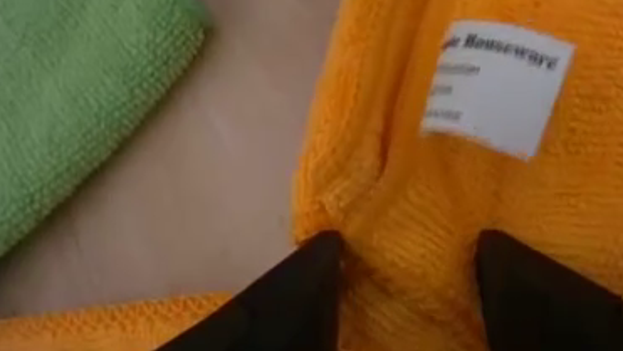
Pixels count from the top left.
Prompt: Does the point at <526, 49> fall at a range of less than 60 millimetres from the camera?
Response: No

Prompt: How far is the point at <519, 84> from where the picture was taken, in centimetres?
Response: Around 9.0 centimetres

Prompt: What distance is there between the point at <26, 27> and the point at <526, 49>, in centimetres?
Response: Around 11.9 centimetres

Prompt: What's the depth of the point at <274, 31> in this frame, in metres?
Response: Around 0.132 metres

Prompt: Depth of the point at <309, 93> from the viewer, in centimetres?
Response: Around 12.7 centimetres

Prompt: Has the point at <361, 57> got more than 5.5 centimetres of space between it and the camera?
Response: Yes

